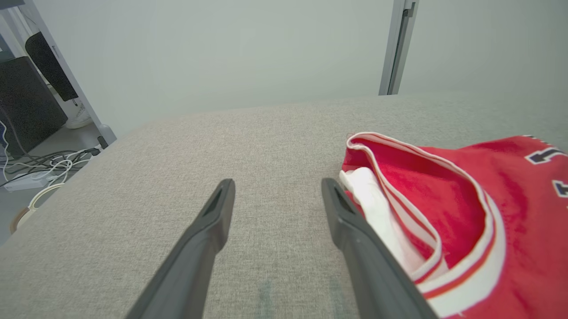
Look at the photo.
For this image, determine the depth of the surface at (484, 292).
10.5 centimeters
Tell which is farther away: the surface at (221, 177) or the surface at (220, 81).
The surface at (220, 81)
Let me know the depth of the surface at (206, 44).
58.5 centimeters
